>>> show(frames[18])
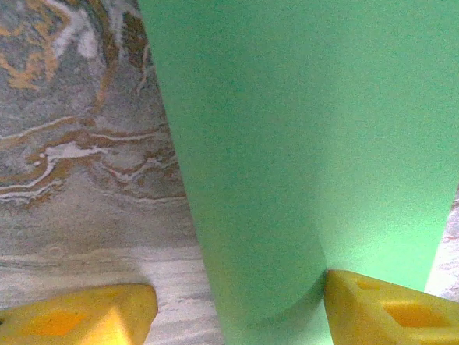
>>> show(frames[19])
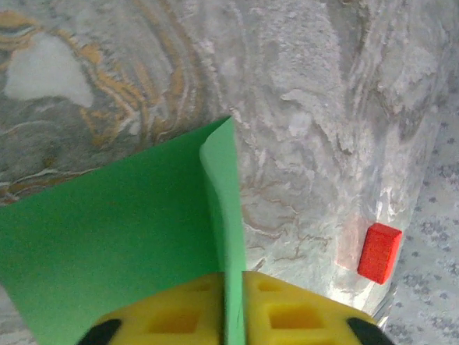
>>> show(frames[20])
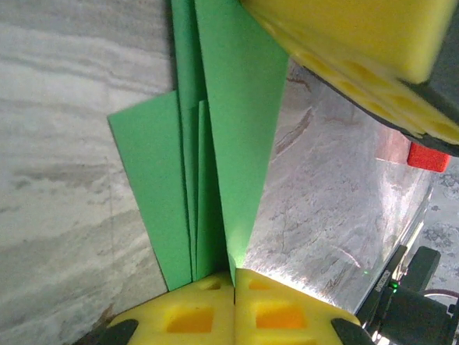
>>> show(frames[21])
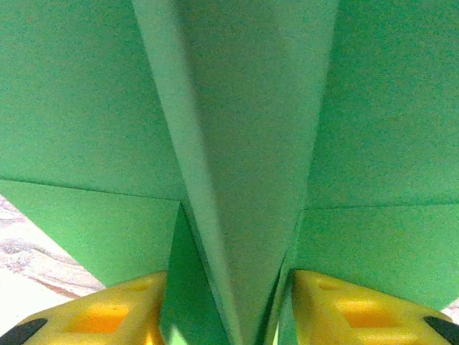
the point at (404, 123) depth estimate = 7.4 centimeters
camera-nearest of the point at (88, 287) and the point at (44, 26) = the point at (44, 26)
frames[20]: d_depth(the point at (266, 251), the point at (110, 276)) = 5.1 centimeters
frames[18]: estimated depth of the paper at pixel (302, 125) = 7.0 centimeters
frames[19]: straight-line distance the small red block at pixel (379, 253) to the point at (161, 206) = 31.0 centimeters
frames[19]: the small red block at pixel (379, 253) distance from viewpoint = 34.2 centimeters
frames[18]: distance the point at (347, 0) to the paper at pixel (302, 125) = 2.6 centimeters
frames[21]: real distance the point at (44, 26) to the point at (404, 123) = 8.8 centimeters
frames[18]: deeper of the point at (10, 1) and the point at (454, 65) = the point at (454, 65)
